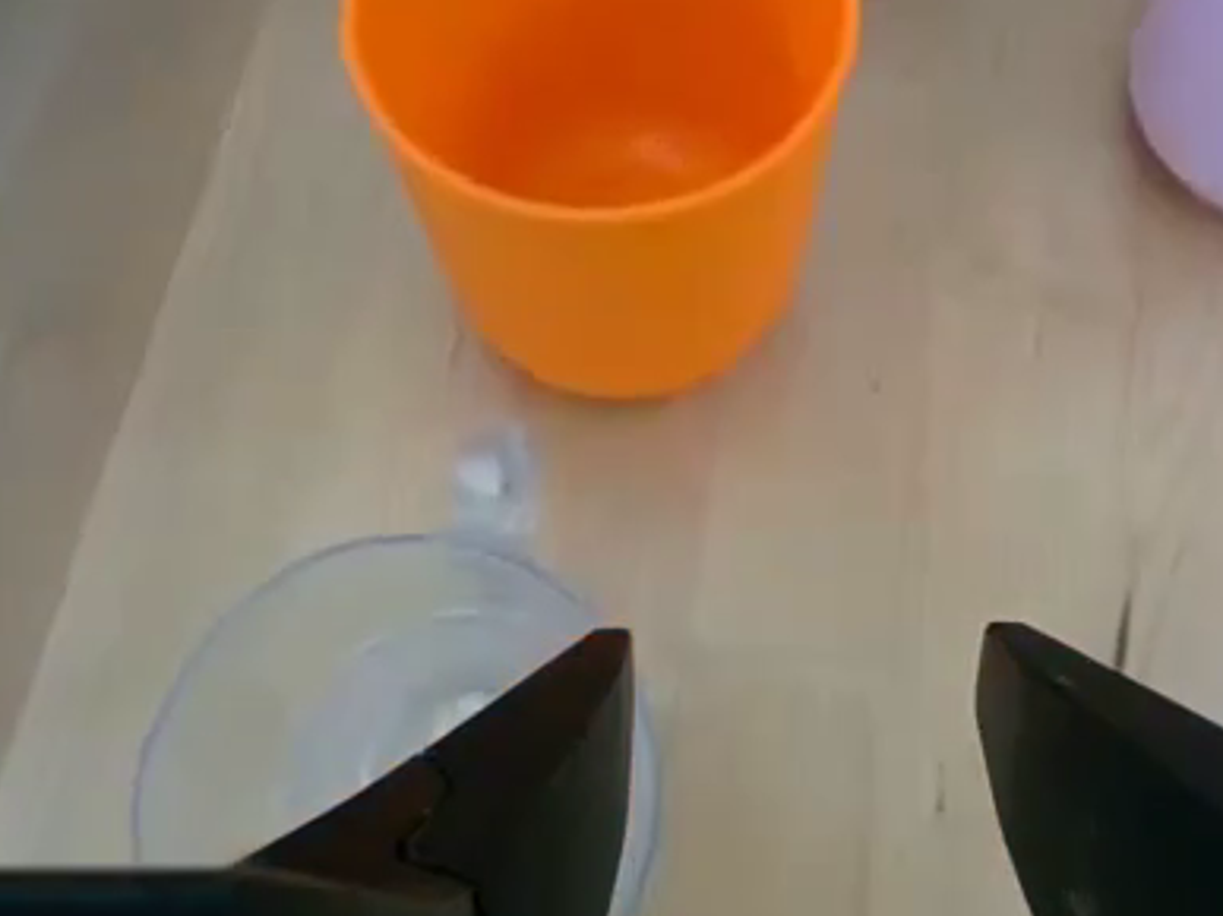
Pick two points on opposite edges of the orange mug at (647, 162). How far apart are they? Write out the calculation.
Actual size ≈ 7.0 cm
Edges: (399, 162), (820, 162)
Apparent size = 820 - 399 = 421 px
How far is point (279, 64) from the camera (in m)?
0.272
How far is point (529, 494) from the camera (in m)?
0.241
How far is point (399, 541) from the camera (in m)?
0.237
